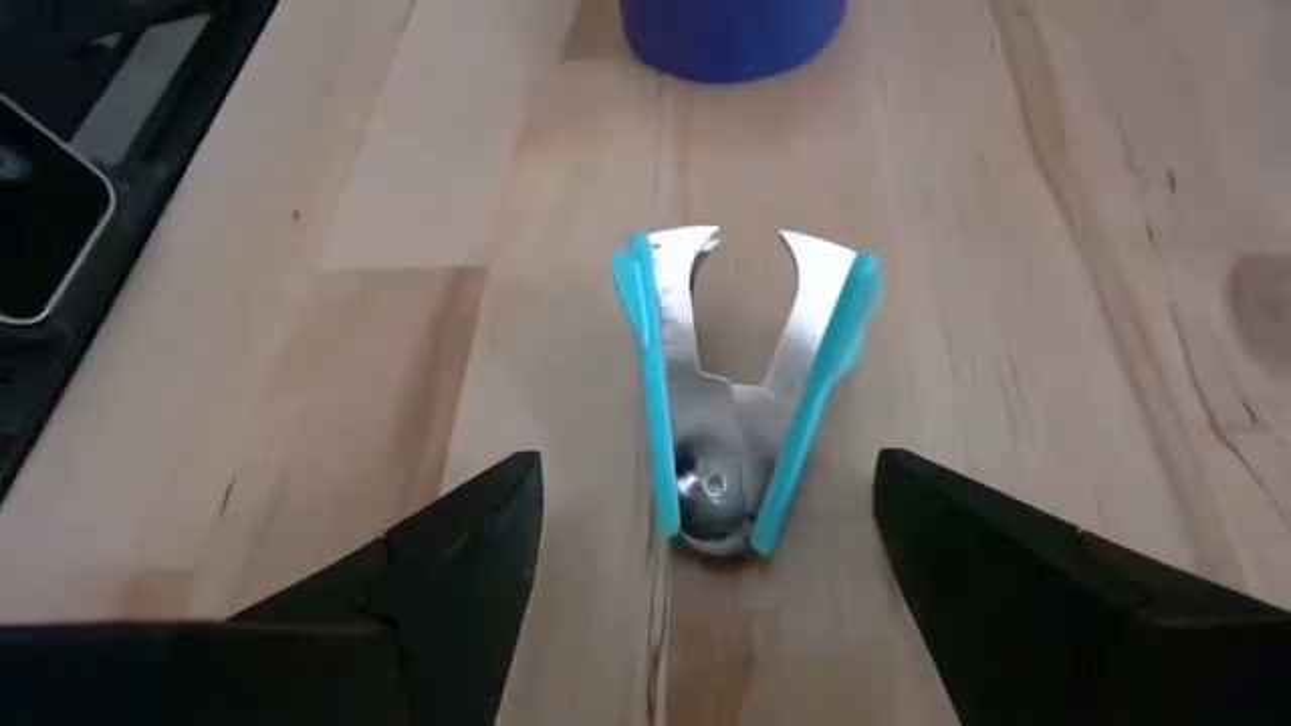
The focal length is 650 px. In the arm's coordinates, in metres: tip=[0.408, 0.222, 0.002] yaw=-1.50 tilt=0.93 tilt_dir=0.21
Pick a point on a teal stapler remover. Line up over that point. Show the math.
Teal stapler remover: pixel (743, 394)
Going straight down, the gripper lands at: (723, 474)
Error right in the image ≈ 0.005 m
Error up in the image ≈ 0.013 m
Image right, in the arm's axes = (cos(yaw), sin(yaw)) = (cos(-1.50), sin(-1.50)) = (0.071, -0.997)
Image up, in the arm's axes = (-sin(yaw), cos(yaw)) = (0.997, 0.071)
Move = error right * image right + error up * image up = 0.005 * (0.071, -0.997) + 0.013 * (0.997, 0.071) = (0.013, -0.004) m
Target = tip + move = (0.408, 0.222) + (0.013, -0.004) = (0.421, 0.218) m
Distance to move = sqrt(0.013^2 + (-0.004)^2) = 0.014 m
Lined up to begin with (within 0.02 m)? 0.014 < 0.02, so yes
